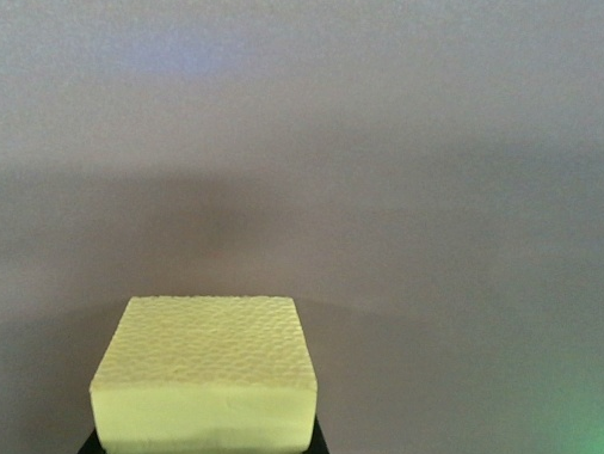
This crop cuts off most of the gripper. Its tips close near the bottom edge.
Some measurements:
Question: From the gripper's perspective, how far above or below its aim is the pale yellow block at (204,362)? A rough figure will do.
Answer: Up: 4 cm.

Question: What depth does the camera see the pale yellow block at (204,362) at? A rough figure will do.
Answer: About 12 cm.

